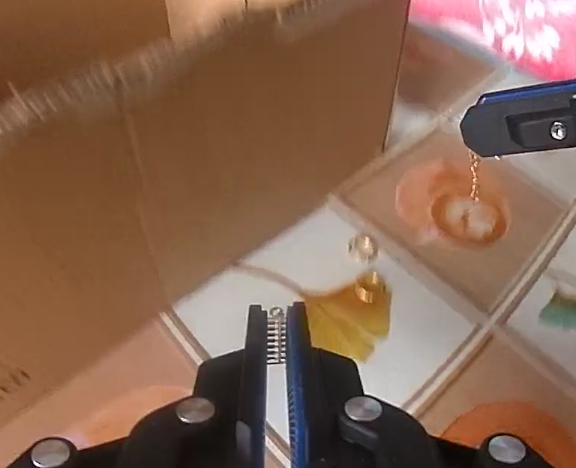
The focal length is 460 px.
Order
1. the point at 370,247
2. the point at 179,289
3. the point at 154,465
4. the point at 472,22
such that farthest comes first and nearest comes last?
the point at 472,22 → the point at 370,247 → the point at 179,289 → the point at 154,465

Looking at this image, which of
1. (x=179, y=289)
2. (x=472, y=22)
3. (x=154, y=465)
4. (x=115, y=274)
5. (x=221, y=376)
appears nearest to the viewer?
(x=154, y=465)

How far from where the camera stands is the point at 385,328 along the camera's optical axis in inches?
7.08

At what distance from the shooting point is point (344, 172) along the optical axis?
0.733ft

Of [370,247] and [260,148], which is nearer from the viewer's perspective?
[260,148]

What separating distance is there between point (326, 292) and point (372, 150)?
8.4cm

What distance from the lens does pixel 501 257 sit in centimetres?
20.1

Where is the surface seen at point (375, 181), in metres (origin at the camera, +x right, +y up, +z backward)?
(0.045, 0.027, -0.235)

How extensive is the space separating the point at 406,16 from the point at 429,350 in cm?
14.1

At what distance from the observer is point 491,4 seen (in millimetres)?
369

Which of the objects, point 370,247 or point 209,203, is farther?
point 370,247

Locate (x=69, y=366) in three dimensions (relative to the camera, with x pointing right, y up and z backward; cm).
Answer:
(-8.2, -5.1, -15.7)

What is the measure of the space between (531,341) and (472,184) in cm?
9.4

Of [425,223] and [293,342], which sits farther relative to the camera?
[425,223]

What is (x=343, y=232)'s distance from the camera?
0.698 feet

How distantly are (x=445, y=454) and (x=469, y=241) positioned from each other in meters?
0.152

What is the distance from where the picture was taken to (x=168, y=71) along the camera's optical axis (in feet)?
0.373

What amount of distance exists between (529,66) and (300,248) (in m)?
0.296

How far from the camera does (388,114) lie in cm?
22.3

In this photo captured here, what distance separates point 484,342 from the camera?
17.4 cm

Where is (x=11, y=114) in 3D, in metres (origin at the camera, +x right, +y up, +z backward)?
(-0.062, 0.027, -0.088)

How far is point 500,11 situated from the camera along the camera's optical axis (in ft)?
1.193

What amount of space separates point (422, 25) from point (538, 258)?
227 mm
